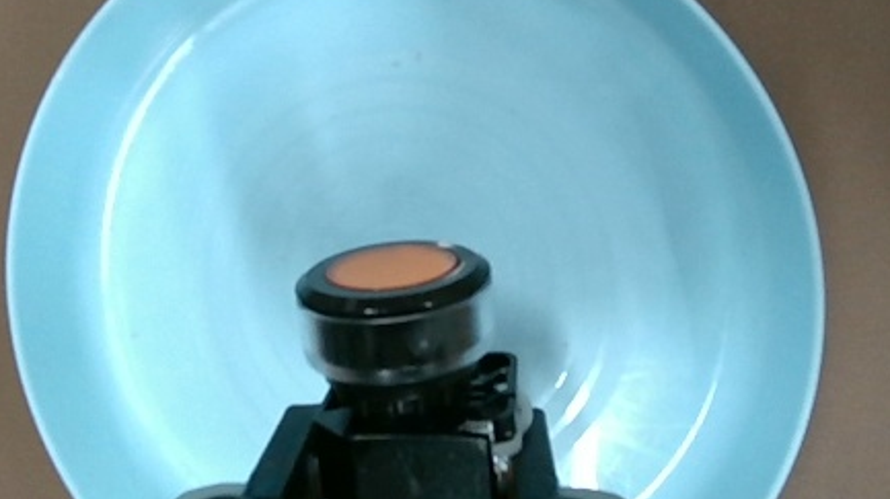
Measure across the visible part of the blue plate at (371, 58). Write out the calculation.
Physical size ≈ 18.1 cm
Opposite edges: (13, 206), (810, 209)
Apparent size = √((810 - 13)² + (209 - 206)²) = 797 px
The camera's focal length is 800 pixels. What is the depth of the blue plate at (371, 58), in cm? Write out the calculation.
Distance from the camera = focal length × physical size / apparent size = 800 × 18.1 / 797 = 18.2 cm
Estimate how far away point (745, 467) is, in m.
0.172
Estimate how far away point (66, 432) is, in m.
0.195
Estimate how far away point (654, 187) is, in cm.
17.9
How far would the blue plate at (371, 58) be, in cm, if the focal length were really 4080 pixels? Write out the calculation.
Distance from the camera = focal length × physical size / apparent size = 4080 × 18.1 / 797 = 92.7 cm
